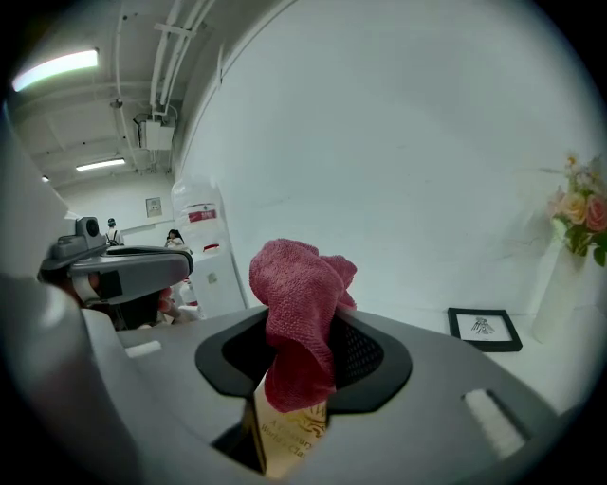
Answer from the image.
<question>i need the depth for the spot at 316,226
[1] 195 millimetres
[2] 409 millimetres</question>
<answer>[2] 409 millimetres</answer>
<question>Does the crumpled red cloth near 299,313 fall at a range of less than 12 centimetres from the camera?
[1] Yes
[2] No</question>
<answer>[1] Yes</answer>
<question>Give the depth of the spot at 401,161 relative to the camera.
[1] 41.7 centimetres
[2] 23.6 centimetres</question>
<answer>[2] 23.6 centimetres</answer>
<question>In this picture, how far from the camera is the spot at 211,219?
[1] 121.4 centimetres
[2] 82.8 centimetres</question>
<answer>[2] 82.8 centimetres</answer>
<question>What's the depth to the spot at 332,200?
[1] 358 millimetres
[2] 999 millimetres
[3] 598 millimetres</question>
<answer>[1] 358 millimetres</answer>
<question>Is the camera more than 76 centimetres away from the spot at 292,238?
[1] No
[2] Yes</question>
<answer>[1] No</answer>
